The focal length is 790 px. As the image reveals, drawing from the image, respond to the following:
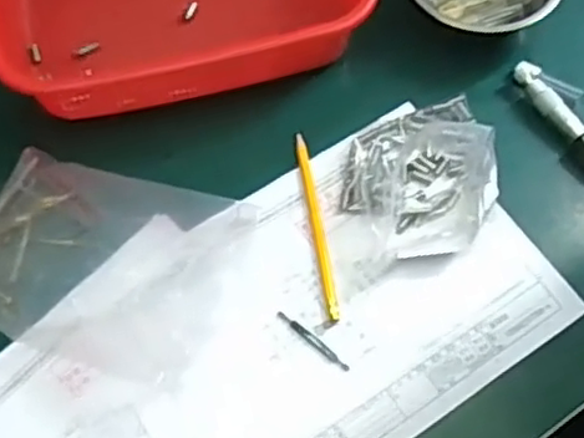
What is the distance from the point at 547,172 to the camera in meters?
0.604

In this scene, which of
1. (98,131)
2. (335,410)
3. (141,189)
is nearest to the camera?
(335,410)

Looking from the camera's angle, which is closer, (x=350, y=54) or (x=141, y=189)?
(x=141, y=189)

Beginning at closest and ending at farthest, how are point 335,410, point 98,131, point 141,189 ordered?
1. point 335,410
2. point 141,189
3. point 98,131

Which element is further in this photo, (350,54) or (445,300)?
(350,54)

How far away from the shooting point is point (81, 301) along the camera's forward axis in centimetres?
54.5

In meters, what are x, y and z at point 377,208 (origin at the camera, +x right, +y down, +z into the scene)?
(0.061, -0.007, 0.565)

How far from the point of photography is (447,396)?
52.4 centimetres

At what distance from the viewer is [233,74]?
0.601 m

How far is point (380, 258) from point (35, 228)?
0.244 metres

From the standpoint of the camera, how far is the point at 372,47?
65.1 centimetres

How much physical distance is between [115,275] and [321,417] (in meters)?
0.172

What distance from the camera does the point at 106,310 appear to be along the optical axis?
54.2 cm

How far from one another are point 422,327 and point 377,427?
0.076 m

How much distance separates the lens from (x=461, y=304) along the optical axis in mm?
549

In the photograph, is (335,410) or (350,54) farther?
(350,54)

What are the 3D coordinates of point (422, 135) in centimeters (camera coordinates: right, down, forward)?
(9.5, -6.1, 57.5)

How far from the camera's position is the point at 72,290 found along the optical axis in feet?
1.804

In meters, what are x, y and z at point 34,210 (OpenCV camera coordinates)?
(-0.182, -0.006, 0.567)

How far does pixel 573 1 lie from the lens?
64.3cm

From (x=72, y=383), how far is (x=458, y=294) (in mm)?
269

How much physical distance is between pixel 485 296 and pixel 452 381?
0.065 metres

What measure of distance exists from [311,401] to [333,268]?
0.309ft
